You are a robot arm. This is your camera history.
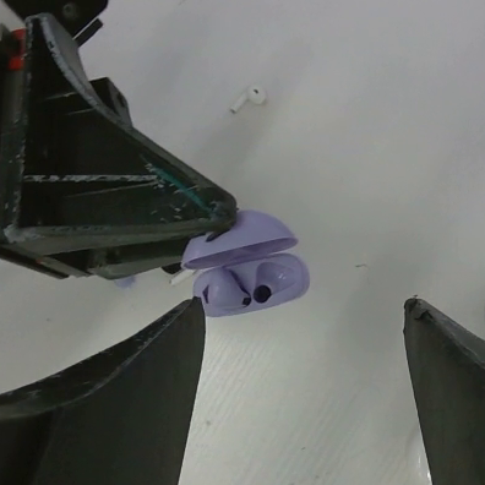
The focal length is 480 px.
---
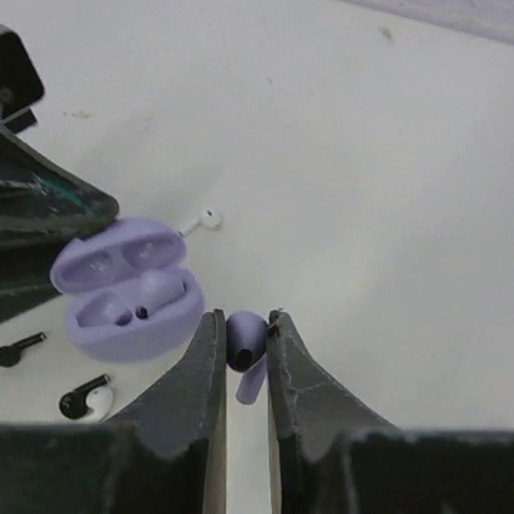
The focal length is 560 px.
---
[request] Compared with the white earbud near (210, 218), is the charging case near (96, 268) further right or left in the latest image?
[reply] left
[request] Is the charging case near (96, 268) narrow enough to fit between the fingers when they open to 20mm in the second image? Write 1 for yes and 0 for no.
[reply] 0
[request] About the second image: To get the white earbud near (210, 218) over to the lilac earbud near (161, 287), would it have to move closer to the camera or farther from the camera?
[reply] closer
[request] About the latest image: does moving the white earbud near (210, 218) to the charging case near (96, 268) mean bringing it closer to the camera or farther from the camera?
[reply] closer
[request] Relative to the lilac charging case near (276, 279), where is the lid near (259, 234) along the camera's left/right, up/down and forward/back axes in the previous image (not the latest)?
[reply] 5mm to the left, 18mm up and 15mm back
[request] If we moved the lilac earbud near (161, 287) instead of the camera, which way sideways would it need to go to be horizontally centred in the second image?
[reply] right
